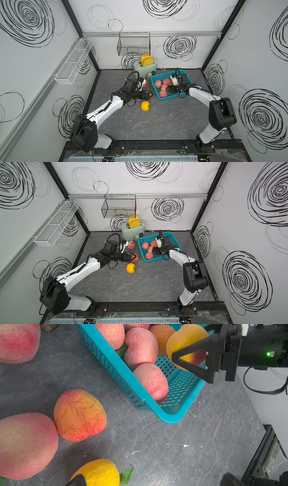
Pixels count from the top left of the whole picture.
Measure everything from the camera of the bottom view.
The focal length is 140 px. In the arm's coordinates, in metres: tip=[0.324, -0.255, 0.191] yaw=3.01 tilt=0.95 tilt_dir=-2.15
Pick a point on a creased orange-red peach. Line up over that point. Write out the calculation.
Creased orange-red peach: at (80, 415)
Where the gripper would land: (108, 468)
Offset right in the image ≈ -0.042 m
Offset up in the image ≈ 0.062 m
Image right, in the arm's axes = (cos(yaw), sin(yaw)) = (cos(3.01), sin(3.01)) = (-0.991, 0.131)
Image up, in the arm's axes = (-sin(yaw), cos(yaw)) = (-0.131, -0.991)
Move = offset right * image right + offset up * image up = -0.042 * (-0.991, 0.131) + 0.062 * (-0.131, -0.991) = (0.034, -0.067) m
Goal = tip + move = (0.324, -0.255) + (0.034, -0.067) = (0.358, -0.322) m
Length of the move = sqrt(0.034^2 + (-0.067)^2) = 0.075 m
Lined up to begin with (within 0.02 m)? 0.075 >= 0.02, so no
